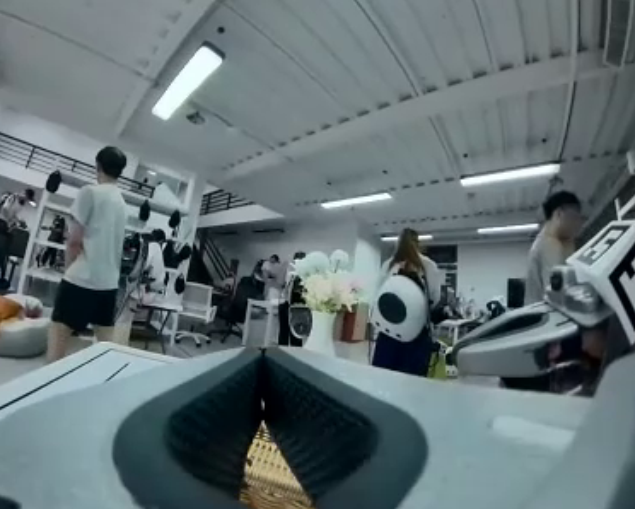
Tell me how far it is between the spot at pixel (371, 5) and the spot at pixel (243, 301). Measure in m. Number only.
4.24

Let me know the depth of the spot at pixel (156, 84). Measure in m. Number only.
1.88

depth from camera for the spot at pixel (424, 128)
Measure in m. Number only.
2.76

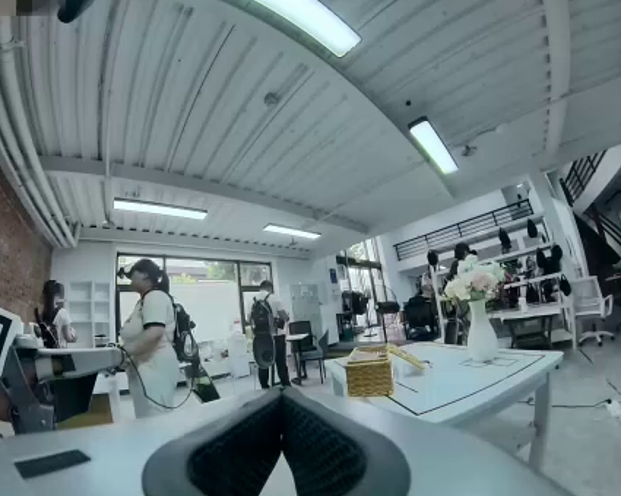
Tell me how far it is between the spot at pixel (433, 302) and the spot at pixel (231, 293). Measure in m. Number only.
4.30

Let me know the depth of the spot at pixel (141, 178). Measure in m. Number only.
2.13

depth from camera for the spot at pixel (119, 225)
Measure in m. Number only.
3.14

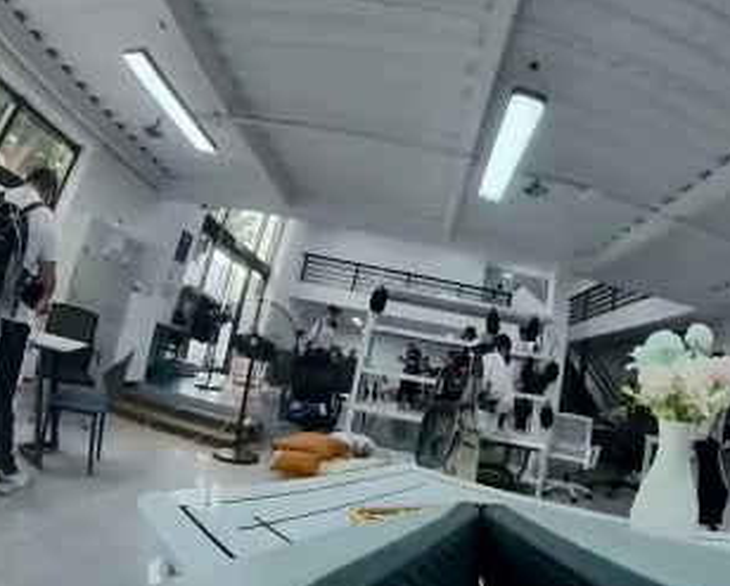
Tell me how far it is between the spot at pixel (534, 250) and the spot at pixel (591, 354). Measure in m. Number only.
1.79

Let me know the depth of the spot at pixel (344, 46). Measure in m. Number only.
2.21

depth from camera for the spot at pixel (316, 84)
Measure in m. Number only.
2.64

